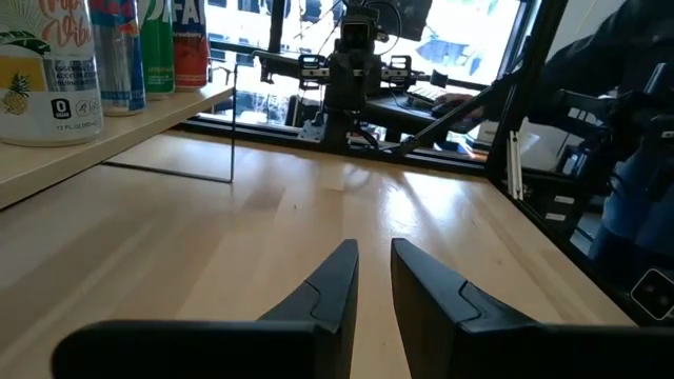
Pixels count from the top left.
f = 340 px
<question>distance camera the spot at (453, 238)
Tell me briefly.</question>
<answer>About 48.2 cm from the camera.</answer>
<question>How far are the spot at (548, 285) and the spot at (228, 311) from each other? Tell me briefly.</question>
<answer>They're about 37.1 cm apart.</answer>
<question>What is the distance between the spot at (119, 318) and the spot at (453, 238), measured point to point? Tell me briefly.</question>
<answer>Best guess: 40.0 cm.</answer>
<question>Would the spot at (548, 285) be farther from the viewpoint than the spot at (265, 138)? True or false?</question>
<answer>False.</answer>
<question>Order the spot at (4, 85) and the spot at (228, 311) by distance to the camera: which is closest? Tell me briefly.</question>
<answer>I'd say the spot at (4, 85).</answer>
<question>How far from the camera would you say the spot at (501, 56) is? Tell me briefly.</question>
<answer>Its depth is about 294.2 cm.</answer>
<question>How far is the spot at (119, 318) from where the picture was taken? Tell me briefly.</question>
<answer>Approximately 26.9 cm.</answer>
